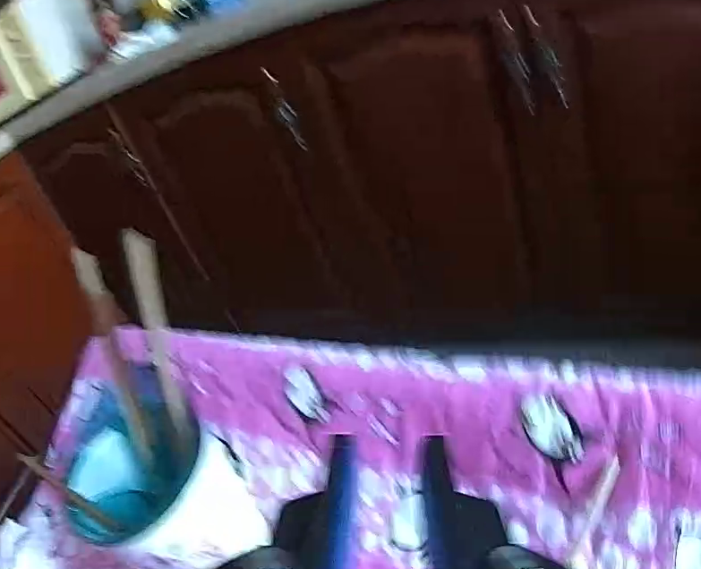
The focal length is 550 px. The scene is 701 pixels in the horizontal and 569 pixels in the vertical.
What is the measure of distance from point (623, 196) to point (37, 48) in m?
1.43

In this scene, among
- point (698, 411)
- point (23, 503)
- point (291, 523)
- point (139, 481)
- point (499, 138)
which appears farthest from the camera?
point (23, 503)

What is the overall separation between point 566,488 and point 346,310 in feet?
3.01

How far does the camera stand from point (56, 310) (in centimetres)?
130.1

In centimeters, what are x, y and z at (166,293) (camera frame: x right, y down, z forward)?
(-47.8, 2.1, 137.8)

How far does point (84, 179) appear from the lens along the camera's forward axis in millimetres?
1192

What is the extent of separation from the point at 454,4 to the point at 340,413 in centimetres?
60.6

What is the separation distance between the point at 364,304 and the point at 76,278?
0.80 metres

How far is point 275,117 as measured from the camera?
3.079 ft

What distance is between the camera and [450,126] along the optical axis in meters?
0.85

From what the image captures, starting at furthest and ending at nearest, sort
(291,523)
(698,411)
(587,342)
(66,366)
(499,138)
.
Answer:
(66,366) > (587,342) > (499,138) > (698,411) > (291,523)

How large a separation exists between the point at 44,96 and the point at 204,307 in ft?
2.50

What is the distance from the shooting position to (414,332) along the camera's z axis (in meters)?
1.19

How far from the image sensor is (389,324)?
1201 mm

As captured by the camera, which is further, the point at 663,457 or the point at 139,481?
the point at 139,481

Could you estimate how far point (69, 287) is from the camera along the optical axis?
4.389ft

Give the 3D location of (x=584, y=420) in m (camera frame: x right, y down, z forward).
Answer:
(0.144, 0.083, 0.312)

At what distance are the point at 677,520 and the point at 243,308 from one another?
115.2cm

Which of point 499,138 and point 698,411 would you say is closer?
point 698,411

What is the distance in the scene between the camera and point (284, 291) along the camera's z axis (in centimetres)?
123.1

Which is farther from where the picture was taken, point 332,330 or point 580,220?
point 332,330

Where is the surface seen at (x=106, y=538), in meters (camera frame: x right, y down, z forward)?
(-0.149, 0.150, 0.285)

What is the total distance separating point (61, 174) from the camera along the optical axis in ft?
3.96
